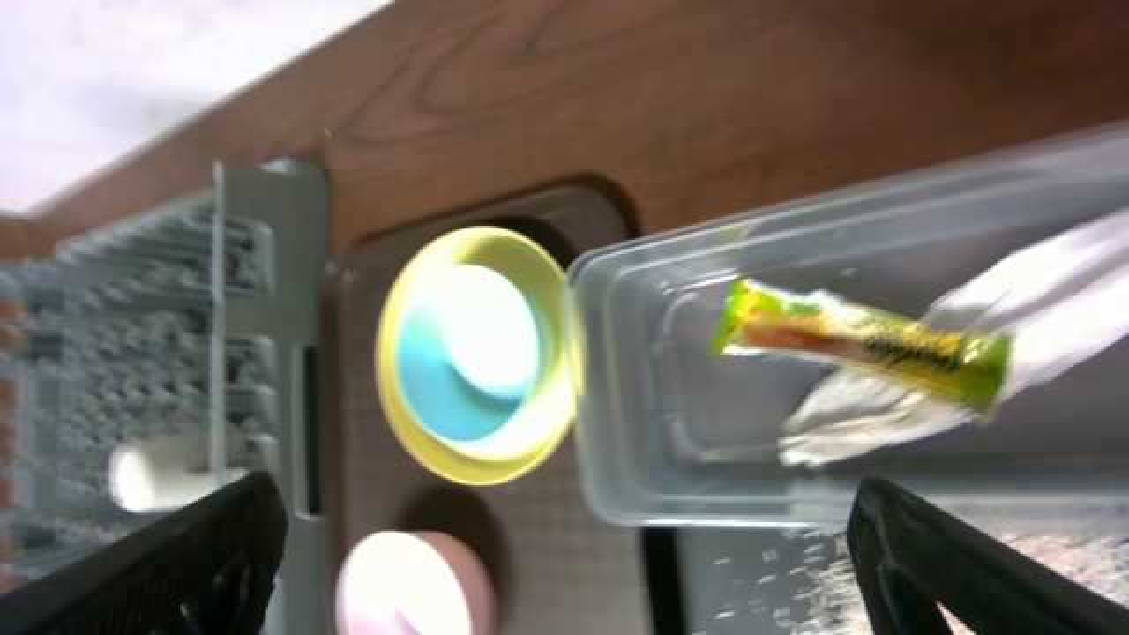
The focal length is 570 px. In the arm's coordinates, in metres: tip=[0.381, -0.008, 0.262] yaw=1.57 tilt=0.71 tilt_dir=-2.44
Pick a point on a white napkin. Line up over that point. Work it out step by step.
White napkin: at (1048, 297)
Going straight down, the gripper lands at: (787, 414)
Offset right in the image ≈ 0.116 m
Offset up in the image ≈ 0.059 m
Image right, in the arm's axes = (cos(yaw), sin(yaw)) = (cos(1.57), sin(1.57)) = (0.001, 1.000)
Image up, in the arm's axes = (-sin(yaw), cos(yaw)) = (-1.000, 0.001)
Move = offset right × image right + offset up × image up = 0.116 × (0.001, 1.000) + 0.059 × (-1.000, 0.001) = (-0.059, 0.116) m
New position = tip + move = (0.381, -0.008) + (-0.059, 0.116) = (0.322, 0.108) m
Distance to move = √((-0.059)² + 0.116²) = 0.130 m
Lined up already (within 0.02 m)? 0.130 ≥ 0.02, so no
